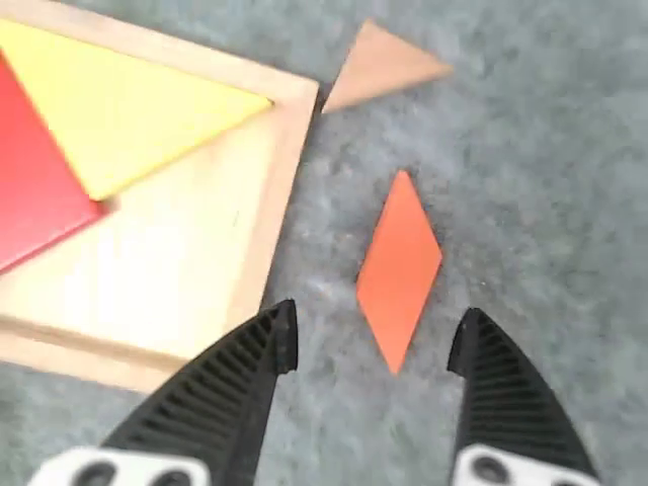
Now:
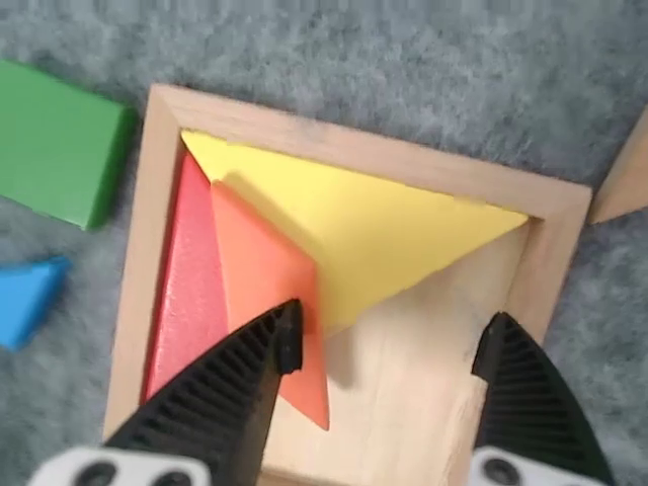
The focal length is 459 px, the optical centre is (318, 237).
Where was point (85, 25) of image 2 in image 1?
out of view
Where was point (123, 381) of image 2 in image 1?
out of view
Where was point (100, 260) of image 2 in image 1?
out of view
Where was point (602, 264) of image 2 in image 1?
[343, 153]
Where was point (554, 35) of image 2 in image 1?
out of view
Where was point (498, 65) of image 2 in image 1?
out of view
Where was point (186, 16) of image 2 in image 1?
out of view
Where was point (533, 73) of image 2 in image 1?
out of view
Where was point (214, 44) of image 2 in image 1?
out of view
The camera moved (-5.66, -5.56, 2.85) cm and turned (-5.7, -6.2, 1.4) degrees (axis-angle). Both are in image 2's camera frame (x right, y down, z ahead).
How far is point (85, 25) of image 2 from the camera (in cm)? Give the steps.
In image 1: out of view, so can't triangulate
Estimated depth: about 12.8 cm
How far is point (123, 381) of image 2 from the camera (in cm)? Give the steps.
In image 1: out of view, so can't triangulate
Estimated depth: about 14.2 cm
